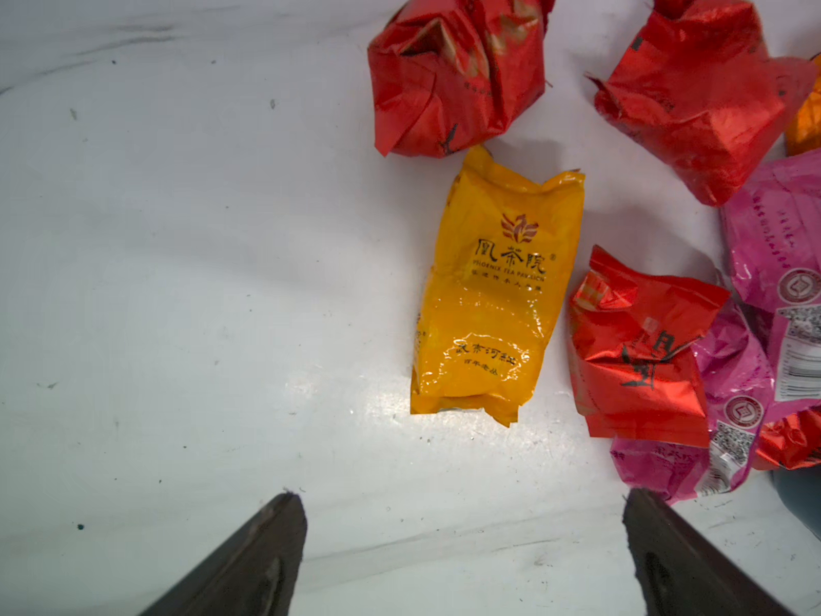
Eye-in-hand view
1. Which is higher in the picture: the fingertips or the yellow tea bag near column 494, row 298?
The yellow tea bag near column 494, row 298 is higher in the picture.
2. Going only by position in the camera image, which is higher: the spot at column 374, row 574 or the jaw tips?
The jaw tips are higher in the camera image.
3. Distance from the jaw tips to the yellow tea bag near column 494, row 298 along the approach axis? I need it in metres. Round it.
The fingertips would come level with the yellow tea bag near column 494, row 298 after a forward move of 0.06 metres.
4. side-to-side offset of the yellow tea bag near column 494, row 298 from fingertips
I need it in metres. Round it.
The lateral offset of the yellow tea bag near column 494, row 298 from the gripper fingertips is 0.02 metres to the right.
